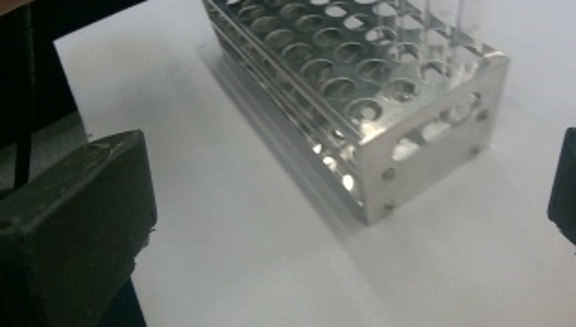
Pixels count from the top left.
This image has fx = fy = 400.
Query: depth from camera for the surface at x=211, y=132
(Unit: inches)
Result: 12.9 in.
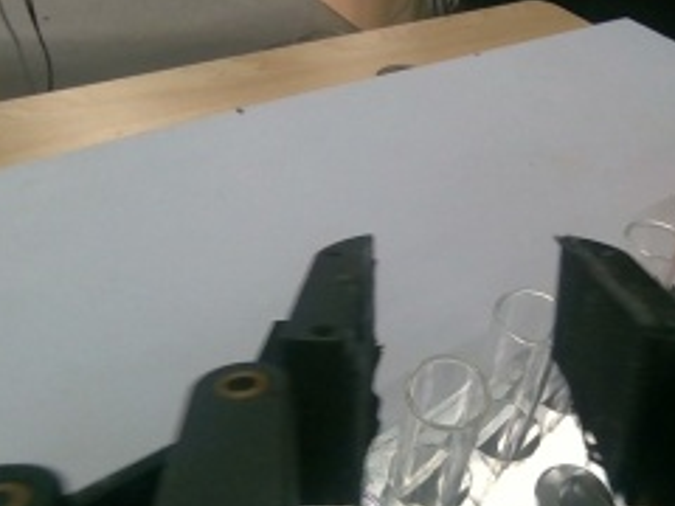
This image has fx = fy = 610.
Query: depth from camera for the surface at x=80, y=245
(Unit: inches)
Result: 11.4 in.
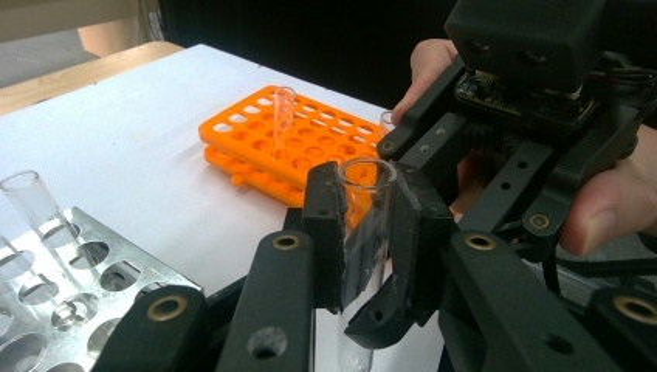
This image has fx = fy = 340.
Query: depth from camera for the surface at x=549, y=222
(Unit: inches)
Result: 4.1 in.
